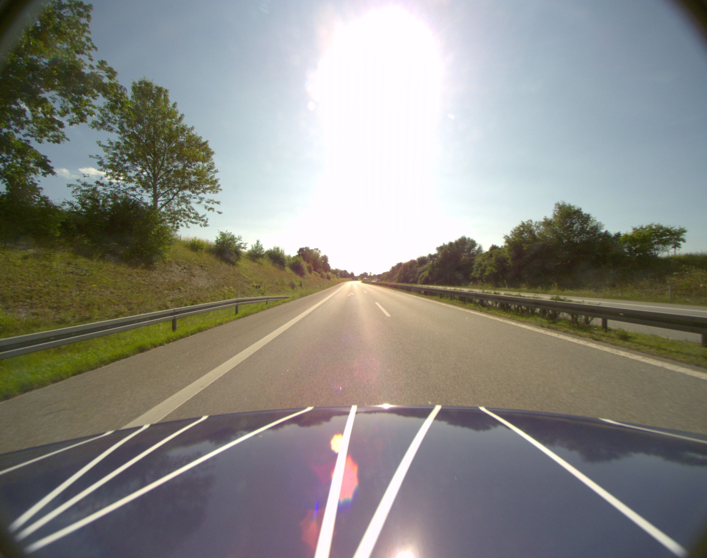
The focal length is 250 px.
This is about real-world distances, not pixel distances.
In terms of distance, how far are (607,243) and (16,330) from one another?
135 feet

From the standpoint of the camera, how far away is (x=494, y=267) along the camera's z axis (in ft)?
138

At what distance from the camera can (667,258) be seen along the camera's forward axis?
72.3 ft

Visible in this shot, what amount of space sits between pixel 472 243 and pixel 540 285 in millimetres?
30550

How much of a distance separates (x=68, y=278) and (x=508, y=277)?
46.3 meters

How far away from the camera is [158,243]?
15191mm

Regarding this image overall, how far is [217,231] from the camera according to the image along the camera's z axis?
89.2ft

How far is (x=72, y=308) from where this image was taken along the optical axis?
837cm

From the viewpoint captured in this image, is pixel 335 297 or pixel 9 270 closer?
pixel 9 270

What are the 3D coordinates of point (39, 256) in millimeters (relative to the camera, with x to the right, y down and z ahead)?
(-12580, -1013, 9912)

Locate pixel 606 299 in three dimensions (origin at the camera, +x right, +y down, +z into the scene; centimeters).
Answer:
(1923, 134, 1900)

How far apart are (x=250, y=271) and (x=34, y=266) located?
20514mm

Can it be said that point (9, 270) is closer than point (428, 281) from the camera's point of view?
Yes

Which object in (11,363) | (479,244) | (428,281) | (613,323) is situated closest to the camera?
(11,363)

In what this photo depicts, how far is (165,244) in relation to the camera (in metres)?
15.8

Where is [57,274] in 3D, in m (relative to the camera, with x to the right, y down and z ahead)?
(-11.44, -0.28, 9.53)

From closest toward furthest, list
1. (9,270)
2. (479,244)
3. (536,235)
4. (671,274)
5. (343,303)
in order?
1. (9,270)
2. (343,303)
3. (671,274)
4. (536,235)
5. (479,244)

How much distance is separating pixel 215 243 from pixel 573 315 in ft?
96.5

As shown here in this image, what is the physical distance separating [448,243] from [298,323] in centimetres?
5835

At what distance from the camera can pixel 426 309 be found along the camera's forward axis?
1310 centimetres

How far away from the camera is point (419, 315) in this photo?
11013mm

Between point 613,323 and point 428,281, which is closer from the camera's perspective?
point 613,323

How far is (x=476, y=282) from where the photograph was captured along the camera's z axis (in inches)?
1831
